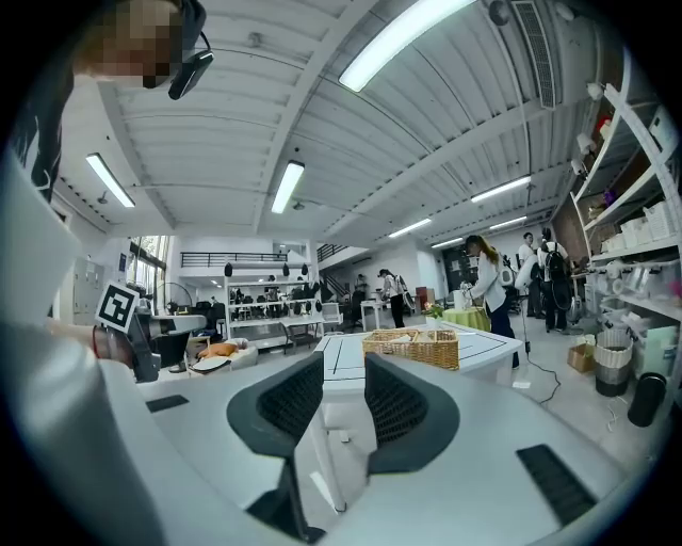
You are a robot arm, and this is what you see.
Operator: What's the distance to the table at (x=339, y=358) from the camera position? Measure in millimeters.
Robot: The distance between the lens and the table at (x=339, y=358) is 623 millimeters.
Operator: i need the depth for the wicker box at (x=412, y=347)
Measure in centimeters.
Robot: The distance between the lens and the wicker box at (x=412, y=347) is 44.5 centimeters.
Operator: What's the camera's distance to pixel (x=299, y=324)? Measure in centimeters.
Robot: Pixel (x=299, y=324) is at a depth of 253.3 centimeters.
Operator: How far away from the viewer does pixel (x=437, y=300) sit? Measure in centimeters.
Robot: From where the picture was taken, pixel (x=437, y=300) is about 523.1 centimeters away.
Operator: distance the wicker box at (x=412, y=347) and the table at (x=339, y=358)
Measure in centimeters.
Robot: Between the wicker box at (x=412, y=347) and the table at (x=339, y=358), the distance is 31.8 centimeters.
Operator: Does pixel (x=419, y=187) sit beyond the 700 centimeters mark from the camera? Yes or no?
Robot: No.
